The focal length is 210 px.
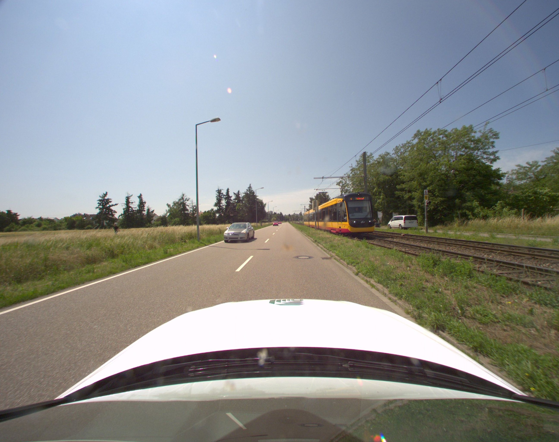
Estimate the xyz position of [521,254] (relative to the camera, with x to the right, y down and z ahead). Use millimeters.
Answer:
(8493, 1226, 7451)

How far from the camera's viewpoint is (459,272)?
4337 mm

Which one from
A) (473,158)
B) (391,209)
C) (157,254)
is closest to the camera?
(157,254)

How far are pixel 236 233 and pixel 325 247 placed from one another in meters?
7.72

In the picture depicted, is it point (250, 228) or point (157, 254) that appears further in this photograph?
point (250, 228)

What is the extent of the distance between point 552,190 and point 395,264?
1167 inches

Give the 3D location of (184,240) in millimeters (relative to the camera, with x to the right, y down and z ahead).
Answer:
(-6788, 1417, 14344)

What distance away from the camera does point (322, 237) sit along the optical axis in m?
14.8

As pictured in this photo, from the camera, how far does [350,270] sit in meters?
6.43

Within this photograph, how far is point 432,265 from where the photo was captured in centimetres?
490

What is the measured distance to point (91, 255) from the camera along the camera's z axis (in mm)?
7554

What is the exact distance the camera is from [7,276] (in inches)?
211

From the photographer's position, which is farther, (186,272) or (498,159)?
(498,159)

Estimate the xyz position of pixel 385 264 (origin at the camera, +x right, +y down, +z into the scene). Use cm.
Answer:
(297, 127, 607)

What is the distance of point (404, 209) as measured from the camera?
1303 inches

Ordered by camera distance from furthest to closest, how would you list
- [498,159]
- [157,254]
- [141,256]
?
[498,159]
[157,254]
[141,256]

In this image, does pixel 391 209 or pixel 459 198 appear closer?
pixel 459 198

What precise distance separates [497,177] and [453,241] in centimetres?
2017

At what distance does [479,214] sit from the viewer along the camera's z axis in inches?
877

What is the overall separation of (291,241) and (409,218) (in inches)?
770

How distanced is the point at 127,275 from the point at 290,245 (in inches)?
351

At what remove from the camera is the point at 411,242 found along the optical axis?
1219 centimetres

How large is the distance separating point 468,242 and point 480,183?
1887 cm
